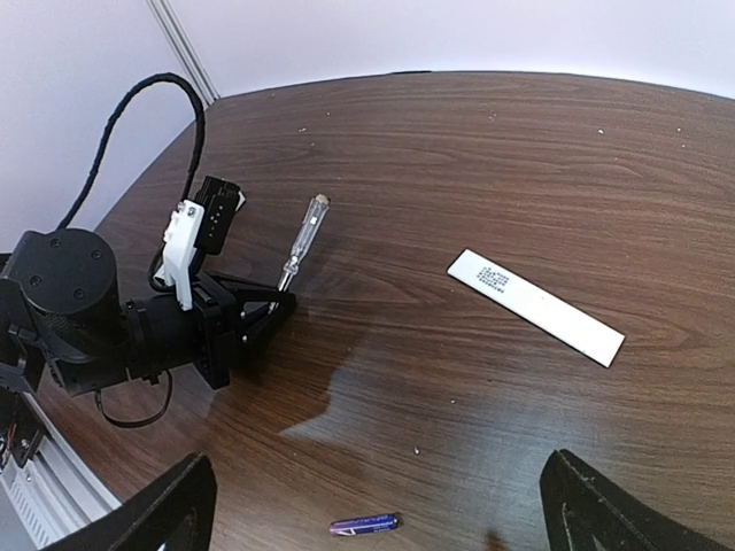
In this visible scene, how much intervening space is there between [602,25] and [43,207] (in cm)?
95.9

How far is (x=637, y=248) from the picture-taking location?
283mm

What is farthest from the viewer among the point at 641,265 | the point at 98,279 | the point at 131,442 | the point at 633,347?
the point at 131,442

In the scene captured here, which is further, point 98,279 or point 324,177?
point 324,177

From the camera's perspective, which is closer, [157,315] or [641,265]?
[157,315]

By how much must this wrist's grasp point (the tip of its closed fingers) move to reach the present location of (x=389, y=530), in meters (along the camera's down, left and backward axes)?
(0.109, -0.009, -0.118)

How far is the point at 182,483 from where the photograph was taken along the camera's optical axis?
2.94 inches

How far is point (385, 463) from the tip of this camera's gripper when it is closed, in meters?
0.166

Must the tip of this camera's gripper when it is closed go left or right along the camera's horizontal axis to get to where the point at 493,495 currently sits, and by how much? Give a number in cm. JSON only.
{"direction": "right", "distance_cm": 7.3}

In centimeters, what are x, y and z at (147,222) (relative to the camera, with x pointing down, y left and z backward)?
(-7.8, 34.6, -52.7)

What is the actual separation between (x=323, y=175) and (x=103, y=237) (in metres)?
0.412

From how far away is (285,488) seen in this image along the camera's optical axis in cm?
24.4

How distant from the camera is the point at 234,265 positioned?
403mm

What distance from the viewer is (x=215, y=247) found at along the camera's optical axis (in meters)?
0.262

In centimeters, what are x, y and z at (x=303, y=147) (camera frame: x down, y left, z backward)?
(-17.5, 9.7, -51.9)

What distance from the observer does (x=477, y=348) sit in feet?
0.903

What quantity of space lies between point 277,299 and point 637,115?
18.84 inches

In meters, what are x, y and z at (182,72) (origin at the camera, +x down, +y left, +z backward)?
(-0.465, 0.444, -0.748)

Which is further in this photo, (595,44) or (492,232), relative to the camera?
(595,44)

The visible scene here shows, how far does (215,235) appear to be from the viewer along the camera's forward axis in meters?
0.259

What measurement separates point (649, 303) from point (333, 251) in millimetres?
285

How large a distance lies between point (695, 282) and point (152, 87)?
0.952 metres

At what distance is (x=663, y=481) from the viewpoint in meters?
0.175

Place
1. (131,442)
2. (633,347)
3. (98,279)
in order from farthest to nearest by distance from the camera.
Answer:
(131,442) > (633,347) > (98,279)

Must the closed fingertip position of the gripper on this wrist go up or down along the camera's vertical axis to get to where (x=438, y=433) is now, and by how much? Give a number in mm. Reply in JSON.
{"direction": "down", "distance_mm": 53}

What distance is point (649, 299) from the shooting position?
0.254 metres

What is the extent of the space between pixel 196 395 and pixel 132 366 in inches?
3.79
